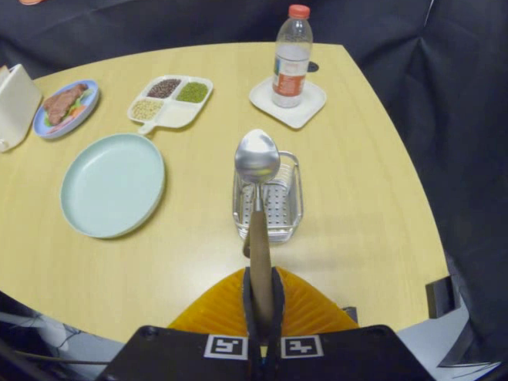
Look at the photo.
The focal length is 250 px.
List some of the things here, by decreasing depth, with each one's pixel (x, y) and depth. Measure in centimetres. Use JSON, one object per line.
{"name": "white square plate", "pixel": [314, 98], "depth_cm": 49.6}
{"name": "white divided tray", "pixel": [173, 113], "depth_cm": 45.4}
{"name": "blue oval plate", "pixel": [114, 185], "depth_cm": 35.7}
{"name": "metal wire basket", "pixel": [283, 206], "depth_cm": 35.2}
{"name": "plastic bottle", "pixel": [294, 39], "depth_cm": 34.5}

